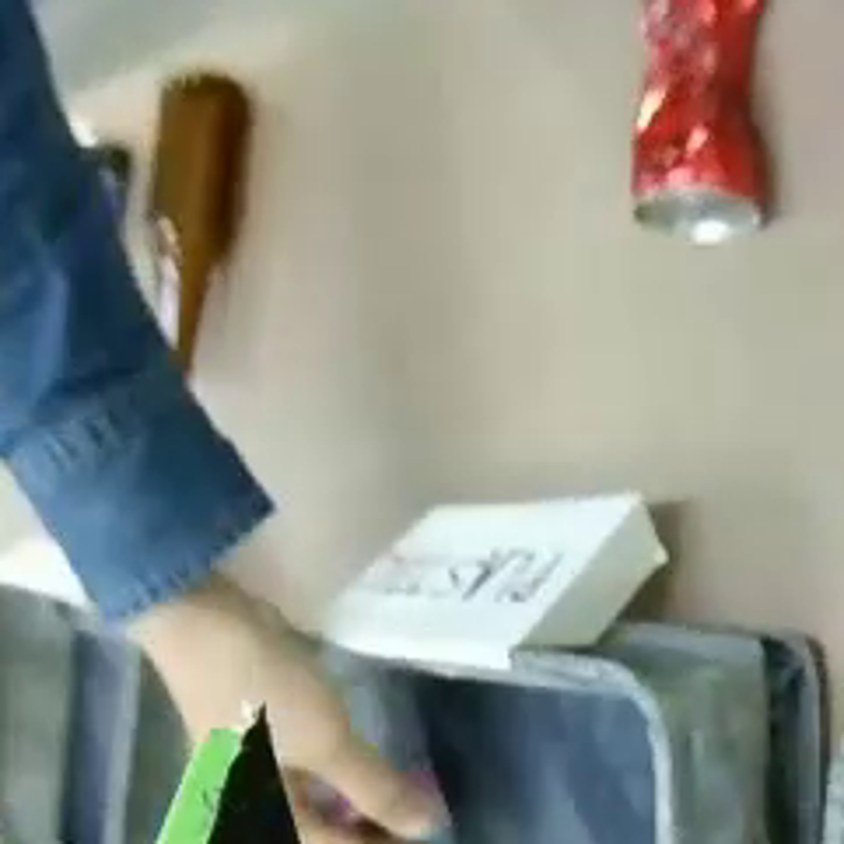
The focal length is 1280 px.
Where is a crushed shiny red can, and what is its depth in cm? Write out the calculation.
Pixel: (702, 169)
Edges: (646, 84), (751, 84)
Size in the image = 751 - 646 = 105 px
Physical size ≈ 4.3 cm
Depth = focal length × physical size / size in the image = 1280 × 4.3 / 105 = 52.4 cm
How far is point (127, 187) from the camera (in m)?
0.864
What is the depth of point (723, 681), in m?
0.435
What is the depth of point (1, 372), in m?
0.429
